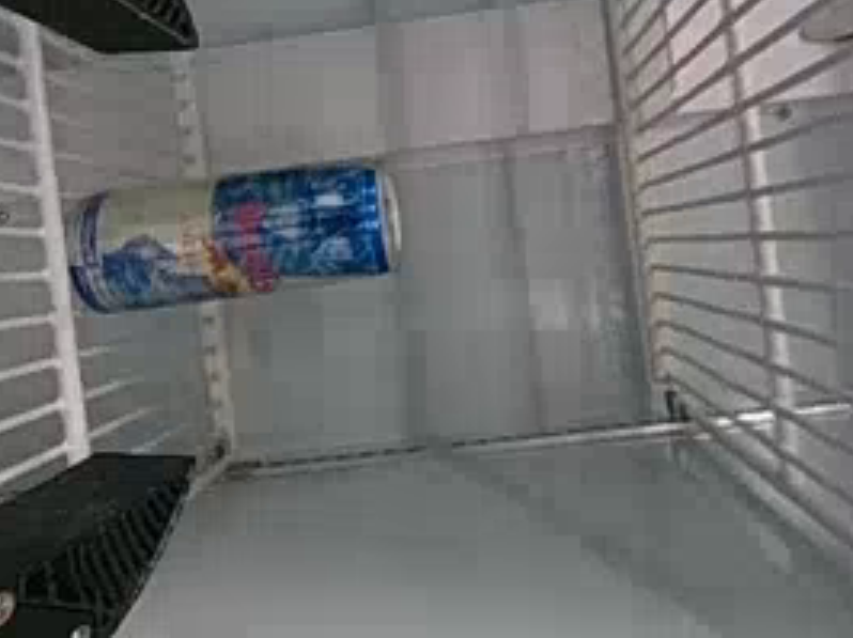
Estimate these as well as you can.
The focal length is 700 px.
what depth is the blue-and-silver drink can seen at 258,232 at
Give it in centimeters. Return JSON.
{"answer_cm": 27.7}
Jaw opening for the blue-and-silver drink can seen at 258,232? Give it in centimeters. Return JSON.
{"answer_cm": 5.0}
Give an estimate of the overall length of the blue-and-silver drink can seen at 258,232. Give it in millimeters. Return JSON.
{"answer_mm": 134}
